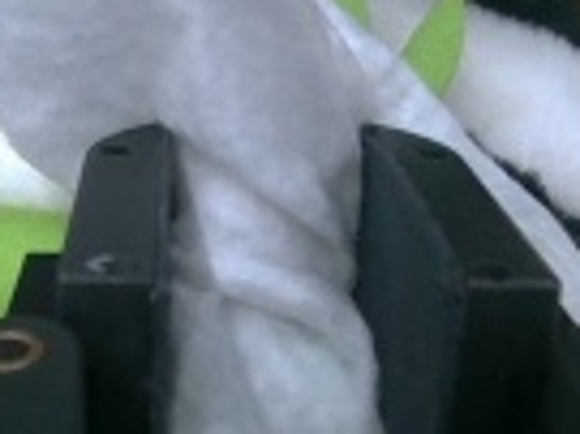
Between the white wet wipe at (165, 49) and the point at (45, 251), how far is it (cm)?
2.3cm

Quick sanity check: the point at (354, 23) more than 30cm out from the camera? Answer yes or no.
no

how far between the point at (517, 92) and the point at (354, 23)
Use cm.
2.6cm

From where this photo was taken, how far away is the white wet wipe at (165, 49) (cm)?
9.2cm

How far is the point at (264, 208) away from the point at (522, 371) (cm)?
3.1cm

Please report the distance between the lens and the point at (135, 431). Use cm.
7.3cm

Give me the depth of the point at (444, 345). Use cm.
7.4cm

